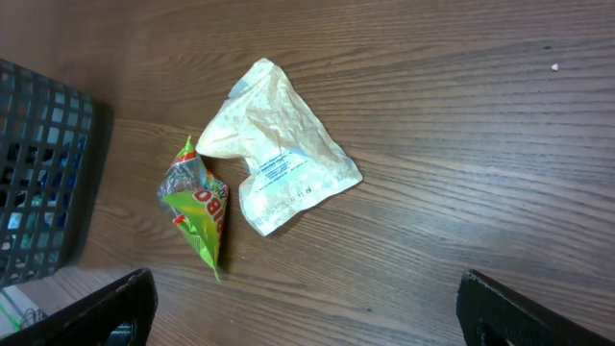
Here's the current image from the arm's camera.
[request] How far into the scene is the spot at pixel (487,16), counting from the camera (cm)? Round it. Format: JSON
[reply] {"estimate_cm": 30}
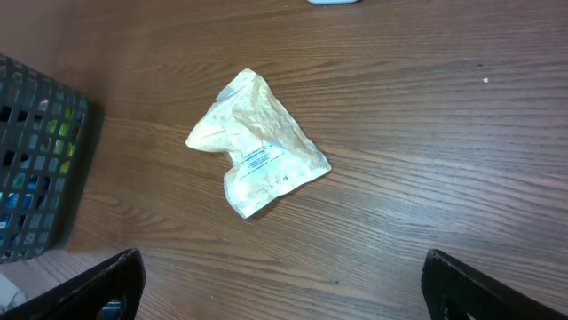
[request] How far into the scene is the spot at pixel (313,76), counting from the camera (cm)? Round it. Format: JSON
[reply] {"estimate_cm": 41}
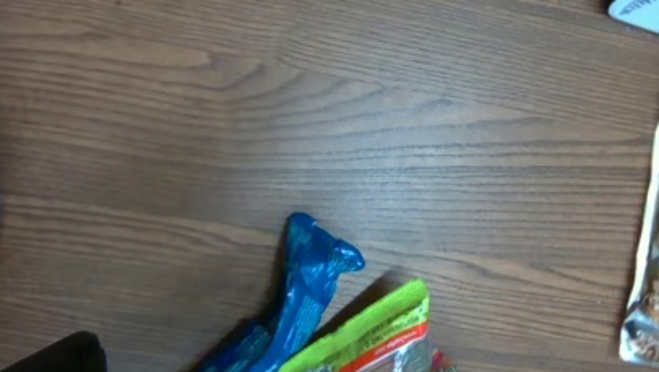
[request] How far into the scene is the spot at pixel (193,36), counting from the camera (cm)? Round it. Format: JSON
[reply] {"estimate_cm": 39}
